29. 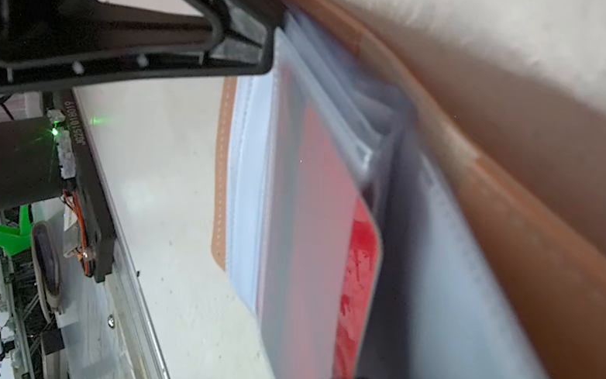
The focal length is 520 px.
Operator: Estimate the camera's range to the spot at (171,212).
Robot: 10.3 inches.
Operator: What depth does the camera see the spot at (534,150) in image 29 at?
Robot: 3.0 inches.
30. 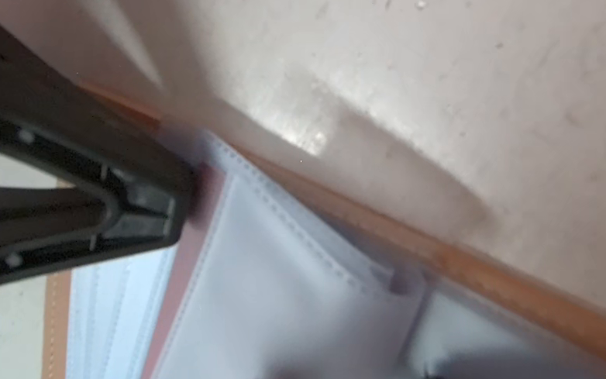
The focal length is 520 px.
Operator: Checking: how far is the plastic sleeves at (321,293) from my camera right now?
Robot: 4.2 inches.
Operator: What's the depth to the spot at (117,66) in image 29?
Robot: 5.1 inches.
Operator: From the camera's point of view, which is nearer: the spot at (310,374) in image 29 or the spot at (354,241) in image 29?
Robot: The spot at (354,241) in image 29.
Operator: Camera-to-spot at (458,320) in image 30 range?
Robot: 3.7 inches.
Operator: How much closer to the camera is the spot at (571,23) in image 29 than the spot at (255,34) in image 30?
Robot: 1.4 inches.
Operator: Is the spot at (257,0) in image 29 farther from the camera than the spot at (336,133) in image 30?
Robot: Yes.
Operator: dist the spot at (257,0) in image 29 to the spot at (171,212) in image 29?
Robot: 6.3 inches.
